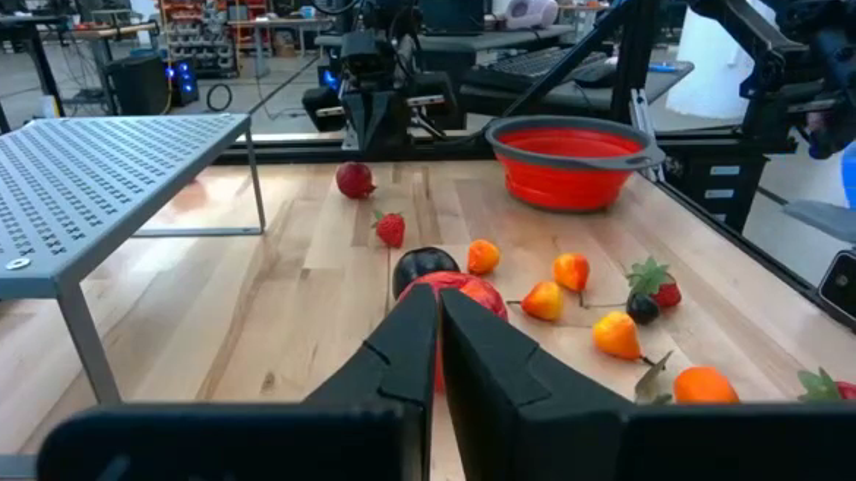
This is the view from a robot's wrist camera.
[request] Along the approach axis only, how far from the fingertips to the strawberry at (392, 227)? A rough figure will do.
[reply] 0.40 m.
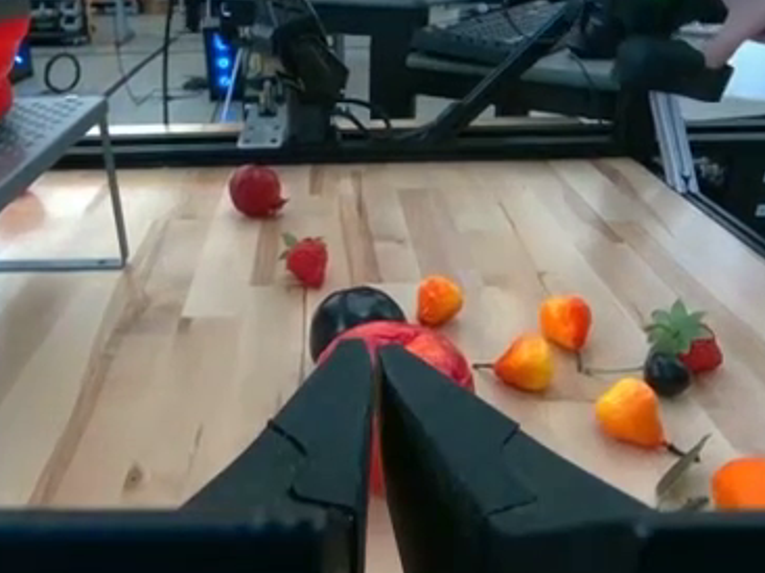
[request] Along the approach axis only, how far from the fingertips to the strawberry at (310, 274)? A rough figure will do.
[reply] 0.41 m.
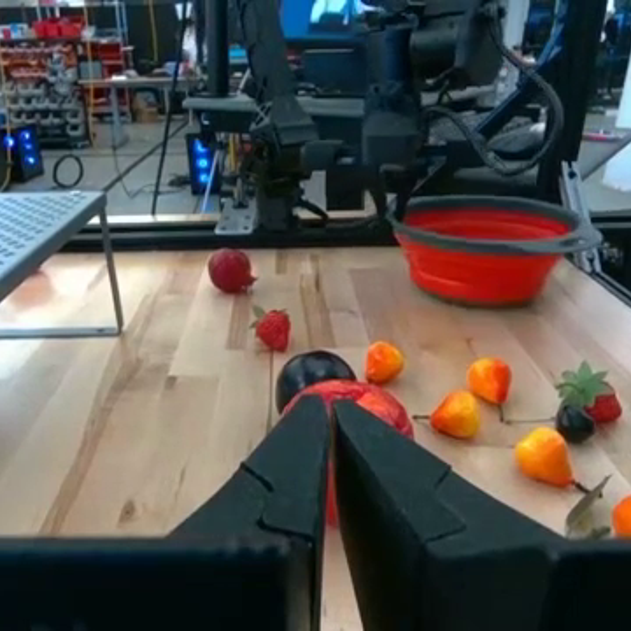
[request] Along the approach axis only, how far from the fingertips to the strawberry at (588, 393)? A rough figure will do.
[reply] 0.29 m.
